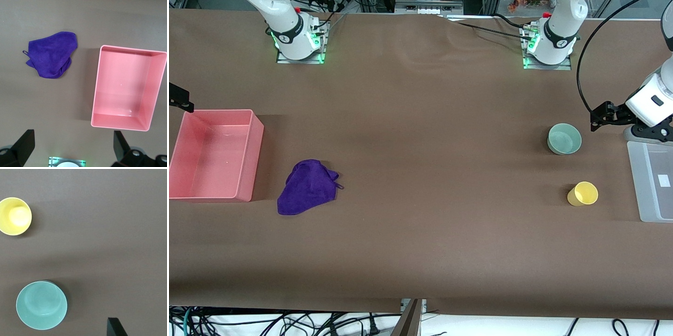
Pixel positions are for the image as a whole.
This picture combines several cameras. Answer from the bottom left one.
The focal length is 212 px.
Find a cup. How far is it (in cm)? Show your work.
Position in the image: (12, 216)
Edges: (12, 197), (12, 235)
Size in the image = 235 - 197 = 38 px
Actual size ~ 8.5 cm
Distance = focal length * actual size / size in the image = 212 * 8.5 / 38 = 47.4 cm
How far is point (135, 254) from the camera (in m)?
0.524
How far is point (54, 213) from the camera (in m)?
0.510
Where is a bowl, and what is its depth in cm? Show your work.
Position in the image: (41, 305)
Edges: (23, 287), (59, 323)
Size in the image = sqrt((59 - 23)**2 + (323 - 287)**2) = 51 px
Actual size ~ 12.3 cm
Distance = focal length * actual size / size in the image = 212 * 12.3 / 51 = 51.1 cm
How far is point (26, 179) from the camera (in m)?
0.498
